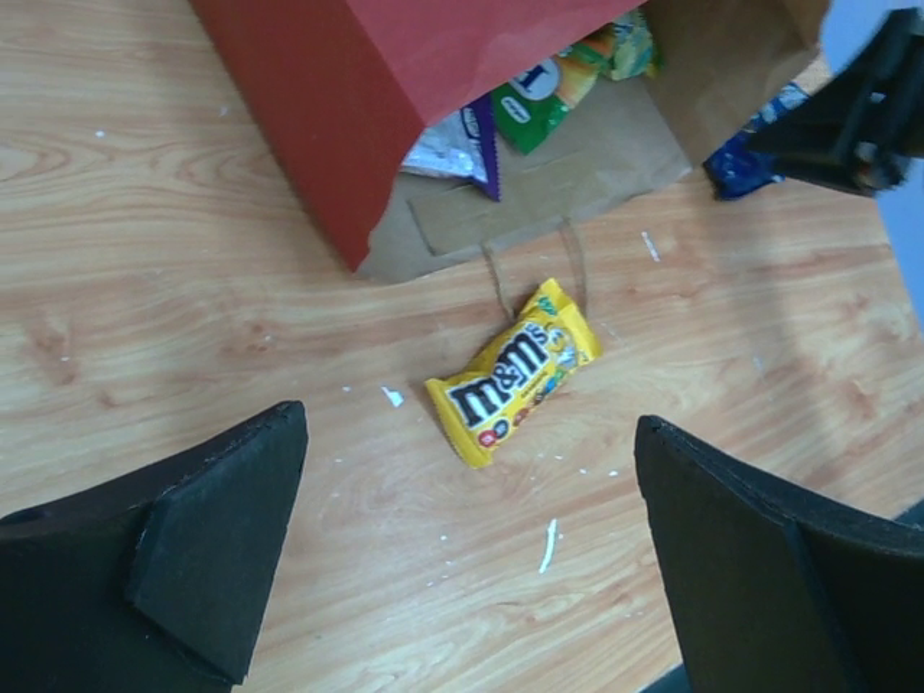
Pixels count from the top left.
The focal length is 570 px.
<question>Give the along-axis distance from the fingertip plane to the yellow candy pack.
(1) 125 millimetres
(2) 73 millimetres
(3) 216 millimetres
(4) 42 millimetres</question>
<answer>1</answer>
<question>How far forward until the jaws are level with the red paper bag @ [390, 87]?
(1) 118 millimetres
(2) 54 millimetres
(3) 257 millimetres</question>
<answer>1</answer>
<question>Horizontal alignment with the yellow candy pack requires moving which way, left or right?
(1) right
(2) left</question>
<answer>1</answer>
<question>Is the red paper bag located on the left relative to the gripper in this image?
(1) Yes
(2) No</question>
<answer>1</answer>
